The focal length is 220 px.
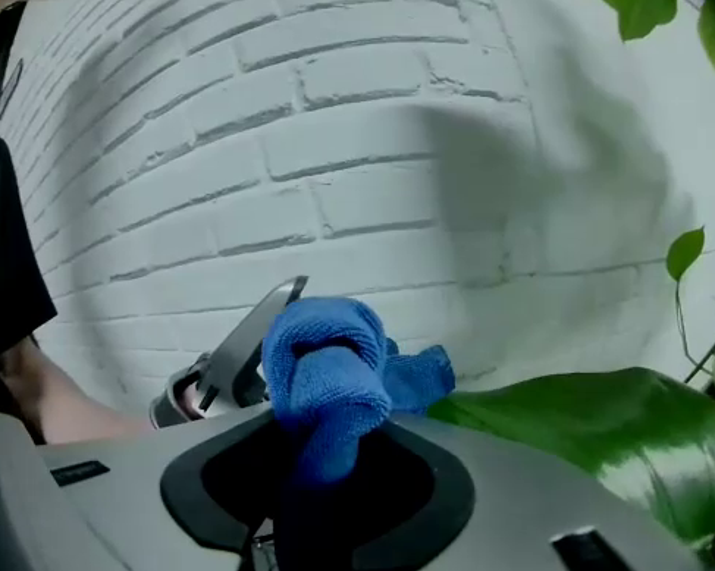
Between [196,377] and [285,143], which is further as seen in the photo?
[285,143]

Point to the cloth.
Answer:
[325,361]

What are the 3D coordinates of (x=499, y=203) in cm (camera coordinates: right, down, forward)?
(15.9, -9.0, 22.4)

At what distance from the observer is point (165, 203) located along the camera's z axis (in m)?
0.213

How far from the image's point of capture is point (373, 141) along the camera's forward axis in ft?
0.670

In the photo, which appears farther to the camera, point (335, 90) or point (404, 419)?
point (335, 90)

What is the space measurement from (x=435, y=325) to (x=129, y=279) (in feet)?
1.499

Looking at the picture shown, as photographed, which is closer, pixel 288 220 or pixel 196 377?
pixel 196 377

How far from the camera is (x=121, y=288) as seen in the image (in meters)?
0.250

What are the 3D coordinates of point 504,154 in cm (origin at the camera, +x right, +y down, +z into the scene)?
(16.5, -14.1, 20.8)

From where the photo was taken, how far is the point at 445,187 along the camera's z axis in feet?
0.719

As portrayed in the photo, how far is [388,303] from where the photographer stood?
0.258 m

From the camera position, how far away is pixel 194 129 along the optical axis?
188 mm

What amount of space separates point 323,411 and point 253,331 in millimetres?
77

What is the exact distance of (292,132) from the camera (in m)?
0.198

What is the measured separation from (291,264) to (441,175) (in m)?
0.188

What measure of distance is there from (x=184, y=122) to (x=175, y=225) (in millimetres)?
131

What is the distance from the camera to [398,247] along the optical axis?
23.8cm
